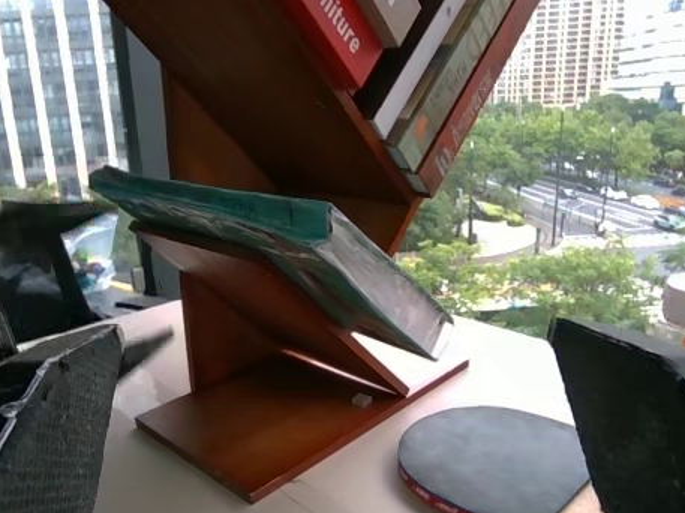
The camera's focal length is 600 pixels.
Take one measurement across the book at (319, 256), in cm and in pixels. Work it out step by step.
Actual size ≈ 21.2 cm
Edge pixels: (152, 178), (452, 319)
Apparent size = √((452 - 152)² + (319 - 178)²) = 331 px
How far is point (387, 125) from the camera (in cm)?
40.7
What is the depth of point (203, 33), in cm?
40.0
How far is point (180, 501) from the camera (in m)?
0.403
